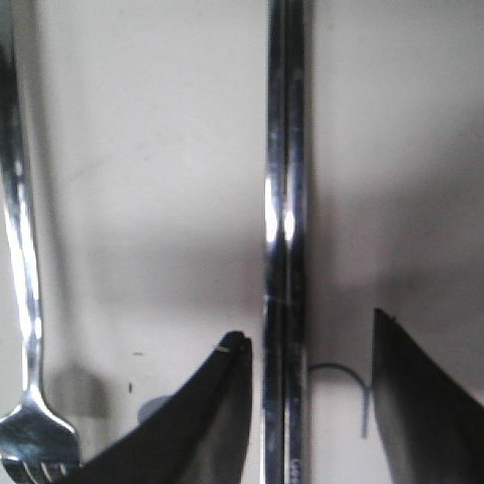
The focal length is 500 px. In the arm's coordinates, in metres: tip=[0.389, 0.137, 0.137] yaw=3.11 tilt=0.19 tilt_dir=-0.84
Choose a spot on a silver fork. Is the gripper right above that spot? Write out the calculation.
Silver fork: pixel (37, 444)
Spot straight below the gripper: (327, 334)
Gap right in the picture ~ -0.074 m
Gap up in the picture ~ -0.025 m
Picture right, in the arm's axes = (cos(yaw), sin(yaw)) = (cos(3.11), sin(3.11)) = (-1.000, 0.032)
Picture up, in the arm's axes = (-sin(yaw), cos(yaw)) = (-0.032, -1.000)
Move = gap right * picture right + gap up * picture up = -0.074 * (-1.000, 0.032) + (-0.025) * (-0.032, -1.000) = (0.075, 0.023) m
New position = tip + move = (0.389, 0.137) + (0.075, 0.023) = (0.464, 0.160) m
Distance to move = sqrt(0.075**2 + 0.023**2) = 0.078 m
Lined up (within 0.02 m)? 0.078 >= 0.02, so no
